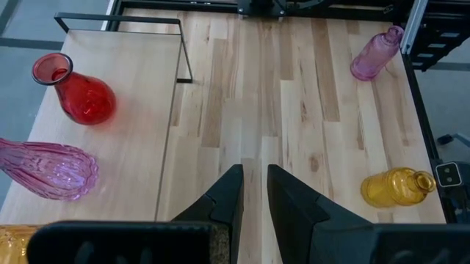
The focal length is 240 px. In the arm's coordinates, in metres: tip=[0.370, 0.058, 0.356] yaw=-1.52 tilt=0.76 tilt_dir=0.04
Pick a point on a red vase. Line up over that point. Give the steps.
Red vase: at (87, 98)
Where the gripper would land: (242, 222)
Gap right in the image: about -0.208 m
Gap up in the image: about 0.143 m
Image right, in the arm's axes = (cos(yaw), sin(yaw)) = (cos(-1.52), sin(-1.52)) = (0.051, -0.999)
Image up, in the arm's axes = (-sin(yaw), cos(yaw)) = (0.999, 0.051)
Move = gap right * image right + gap up * image up = -0.208 * (0.051, -0.999) + 0.143 * (0.999, 0.051) = (0.132, 0.215) m
Target = tip + move = (0.370, 0.058) + (0.132, 0.215) = (0.502, 0.273) m
Distance to move = sqrt(0.132^2 + 0.215^2) = 0.252 m
Lined up already (within 0.02 m)? 0.252 >= 0.02, so no
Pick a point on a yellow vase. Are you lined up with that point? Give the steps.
Yellow vase: at (400, 186)
Where the gripper would land: (242, 222)
Gap right in the image: about 0.255 m
Gap up in the image: about 0.047 m
Image right, in the arm's axes = (cos(yaw), sin(yaw)) = (cos(-1.52), sin(-1.52)) = (0.051, -0.999)
Image up, in the arm's axes = (-sin(yaw), cos(yaw)) = (0.999, 0.051)
Move = gap right * image right + gap up * image up = 0.255 * (0.051, -0.999) + 0.047 * (0.999, 0.051) = (0.060, -0.252) m
Target = tip + move = (0.370, 0.058) + (0.060, -0.252) = (0.430, -0.194) m
Distance to move = sqrt(0.060^2 + (-0.252)^2) = 0.259 m
Lined up (within 0.02 m)? 0.259 >= 0.02, so no
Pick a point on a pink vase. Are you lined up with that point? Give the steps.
Pink vase: at (51, 167)
Where the gripper would land: (242, 222)
Gap right in the image: about -0.219 m
Gap up in the image: about 0.046 m
Image right, in the arm's axes = (cos(yaw), sin(yaw)) = (cos(-1.52), sin(-1.52)) = (0.051, -0.999)
Image up, in the arm's axes = (-sin(yaw), cos(yaw)) = (0.999, 0.051)
Move = gap right * image right + gap up * image up = -0.219 * (0.051, -0.999) + 0.046 * (0.999, 0.051) = (0.035, 0.221) m
Target = tip + move = (0.370, 0.058) + (0.035, 0.221) = (0.405, 0.279) m
Distance to move = sqrt(0.035^2 + 0.221^2) = 0.224 m
Lined up (within 0.02 m)? 0.224 >= 0.02, so no
